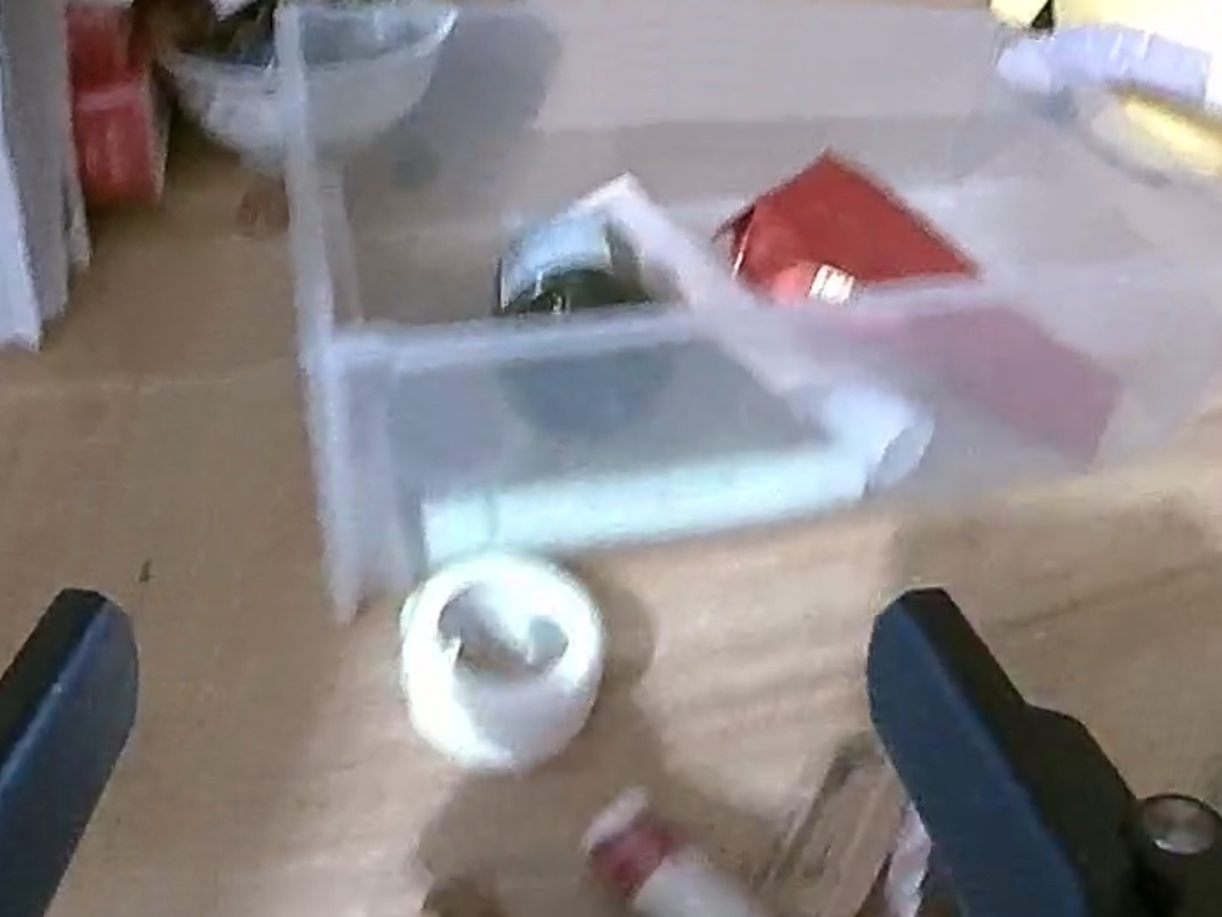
how wide the white tape roll at pixel column 500, row 636 is? I need it in m. No need to be exact. Just the number.

0.04

What is the distance between the camera and the white tape roll at pixel column 500, row 636? I need it in m. No need to be exact. Just the number.

0.22

